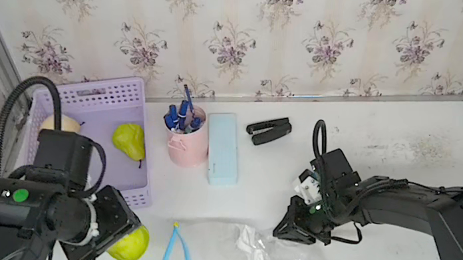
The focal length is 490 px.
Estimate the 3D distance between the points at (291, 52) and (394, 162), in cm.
35.6
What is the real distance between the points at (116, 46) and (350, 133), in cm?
59.2
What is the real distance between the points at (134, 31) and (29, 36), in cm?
24.3
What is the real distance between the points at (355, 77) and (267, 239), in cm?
50.5
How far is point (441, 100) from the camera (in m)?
1.258
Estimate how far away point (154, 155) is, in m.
1.140
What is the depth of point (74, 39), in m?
1.126
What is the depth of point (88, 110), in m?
1.200
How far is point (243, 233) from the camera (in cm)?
88.8
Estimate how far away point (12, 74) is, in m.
1.166
